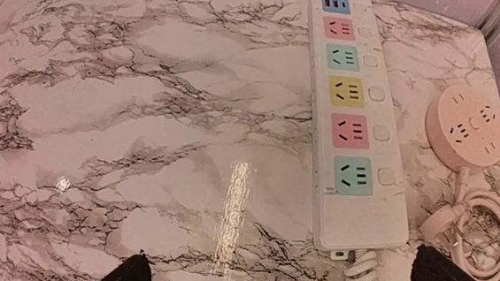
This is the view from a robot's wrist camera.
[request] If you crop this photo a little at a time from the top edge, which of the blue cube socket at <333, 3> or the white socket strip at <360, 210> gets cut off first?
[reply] The blue cube socket
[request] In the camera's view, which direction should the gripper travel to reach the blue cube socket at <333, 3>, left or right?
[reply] Right
